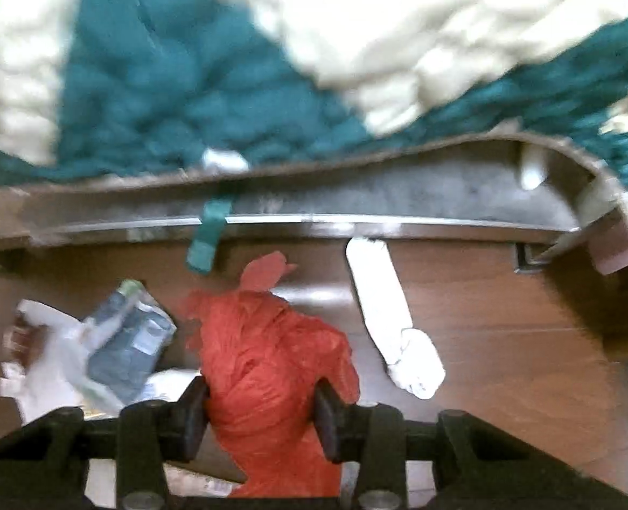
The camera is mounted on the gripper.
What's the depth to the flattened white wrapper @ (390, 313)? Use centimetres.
~33.7 cm
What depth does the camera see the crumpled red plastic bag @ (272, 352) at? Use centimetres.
~12.2 cm
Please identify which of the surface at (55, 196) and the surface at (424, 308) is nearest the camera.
the surface at (55, 196)
